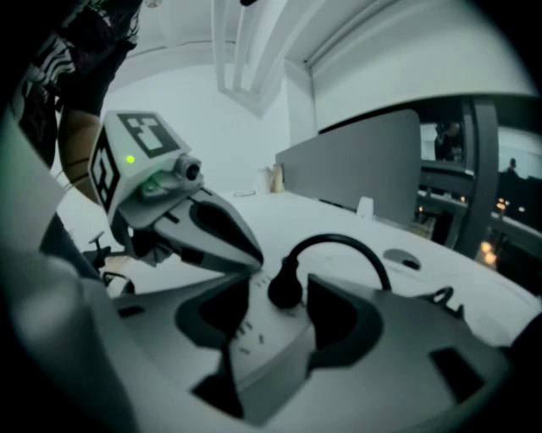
Quick check: how far is the spot at pixel column 269, row 145 from the spot at pixel column 218, row 133? [cm] Format: JSON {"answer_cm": 67.7}
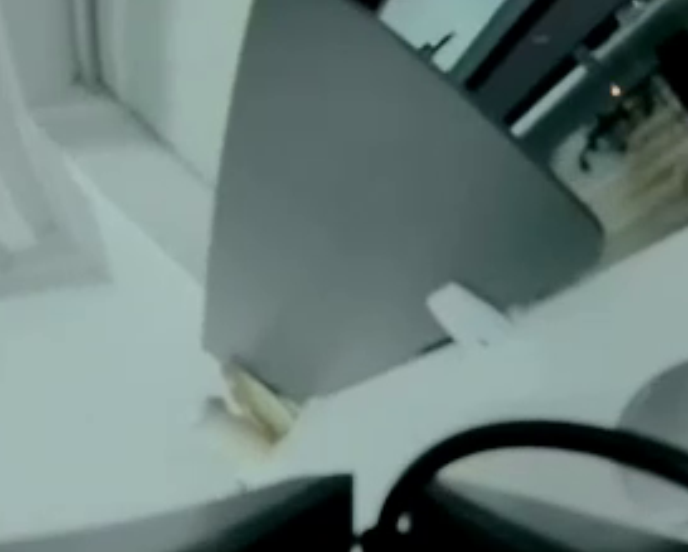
Quick check: how far is the spot at pixel column 346, row 270 from the spot at pixel column 631, row 369? [cm] Format: JSON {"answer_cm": 21.8}
